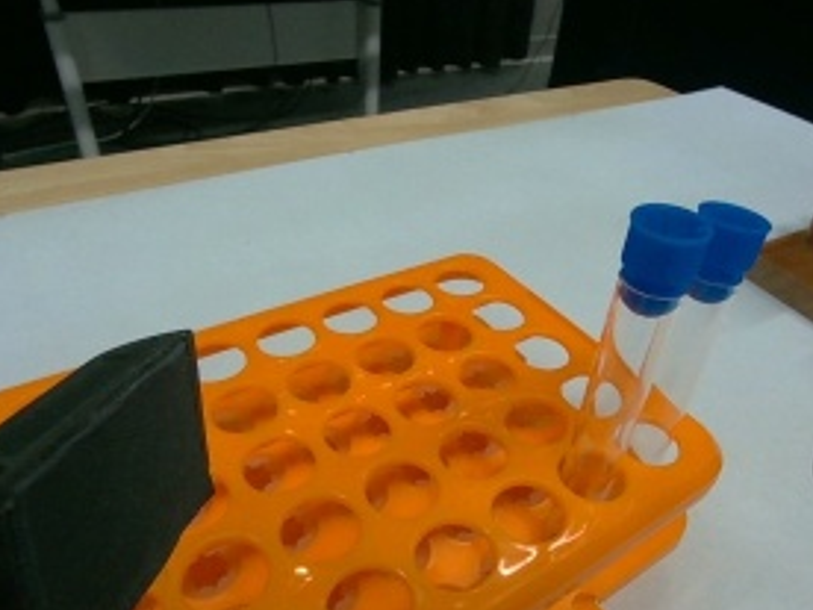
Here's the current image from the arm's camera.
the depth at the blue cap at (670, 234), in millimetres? Around 127 millimetres.
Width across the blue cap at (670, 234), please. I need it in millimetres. Looks like 15 millimetres.
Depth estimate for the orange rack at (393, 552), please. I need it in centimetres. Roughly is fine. About 15 centimetres.
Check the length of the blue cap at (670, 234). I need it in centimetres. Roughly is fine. around 2 centimetres
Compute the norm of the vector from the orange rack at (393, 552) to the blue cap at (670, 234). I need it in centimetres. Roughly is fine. Looks like 9 centimetres.
